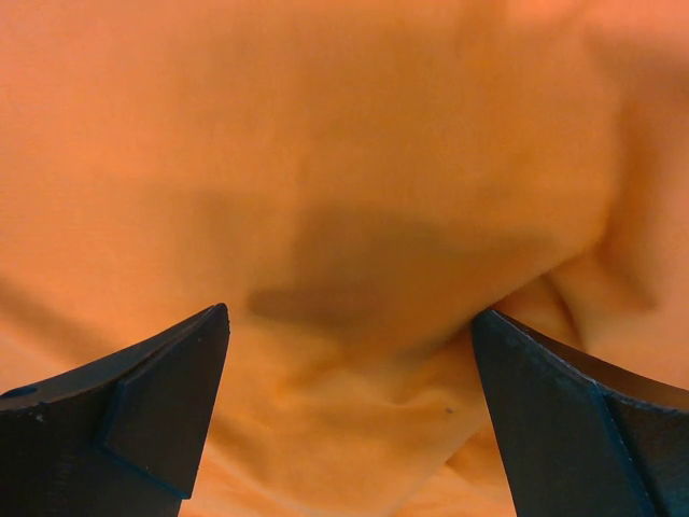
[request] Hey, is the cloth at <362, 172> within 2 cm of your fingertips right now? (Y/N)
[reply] N
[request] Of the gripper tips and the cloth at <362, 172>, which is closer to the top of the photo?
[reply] the cloth at <362, 172>
